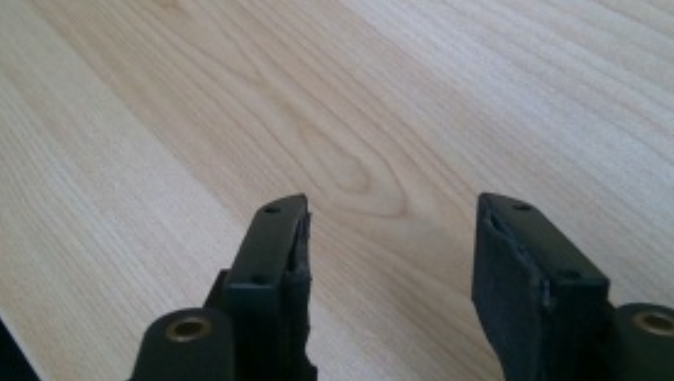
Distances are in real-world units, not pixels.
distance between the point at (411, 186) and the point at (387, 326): 4 cm
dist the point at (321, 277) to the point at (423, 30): 8 cm
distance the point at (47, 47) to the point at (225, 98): 9 cm
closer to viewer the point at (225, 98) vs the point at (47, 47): the point at (225, 98)
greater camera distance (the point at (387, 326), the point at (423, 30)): the point at (423, 30)
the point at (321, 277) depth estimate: 15 cm
